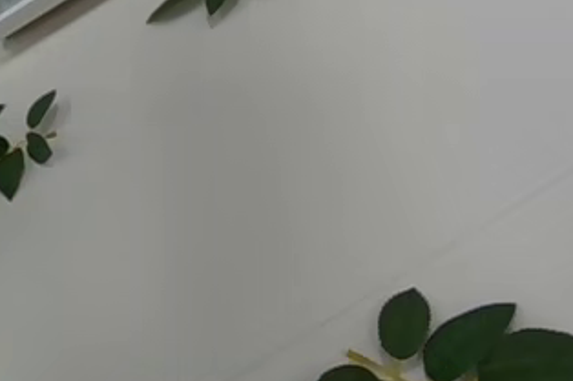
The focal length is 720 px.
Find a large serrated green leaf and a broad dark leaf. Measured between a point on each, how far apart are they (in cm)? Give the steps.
Large serrated green leaf: pixel (462, 345), depth ≈ 36.9 cm
Broad dark leaf: pixel (522, 365), depth ≈ 34.8 cm
Difference in the image plane ≈ 2.2 cm
Depth difference = 36.9 - 34.8 = 2.1 cm
Distance = √(difference in the image plane² + depth difference²) = √(2.2² + 2.1²) = 3.0 cm
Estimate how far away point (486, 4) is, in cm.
54.0
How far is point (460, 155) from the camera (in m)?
0.461
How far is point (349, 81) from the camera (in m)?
0.548
